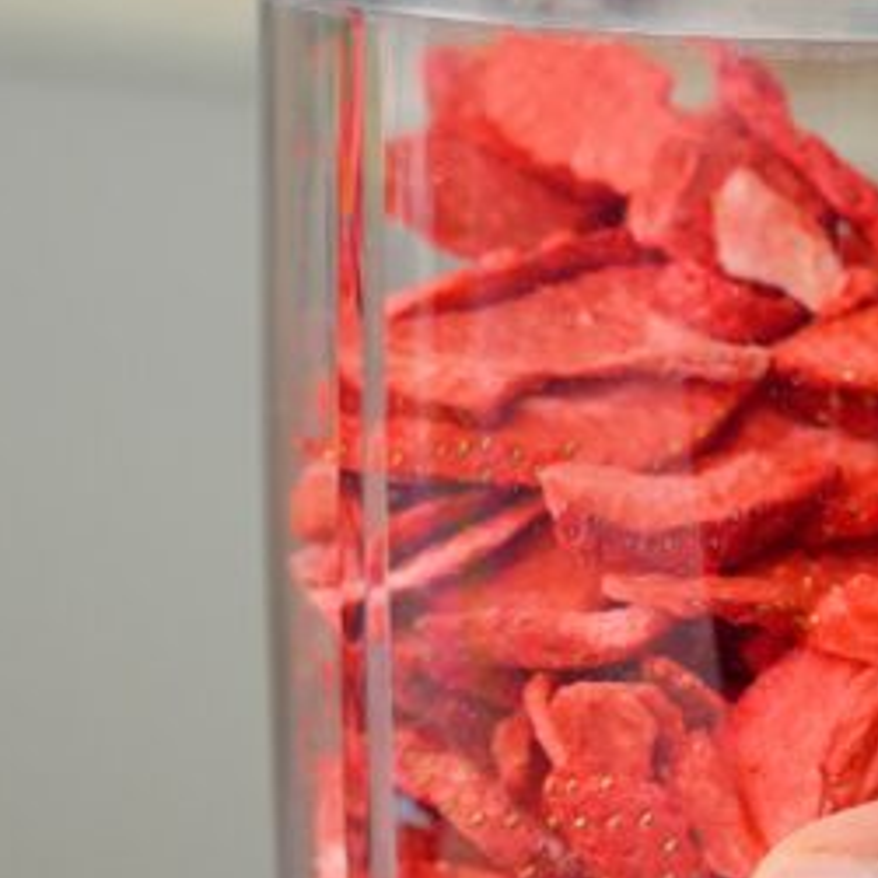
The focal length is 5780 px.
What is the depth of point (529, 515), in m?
0.456
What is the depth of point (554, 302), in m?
0.455
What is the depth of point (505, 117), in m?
0.465
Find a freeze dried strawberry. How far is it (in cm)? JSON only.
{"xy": [550, 432], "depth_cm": 45.4}
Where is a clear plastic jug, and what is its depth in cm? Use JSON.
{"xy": [760, 508], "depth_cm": 44.9}
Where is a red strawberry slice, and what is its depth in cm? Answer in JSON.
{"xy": [550, 344], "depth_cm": 45.4}
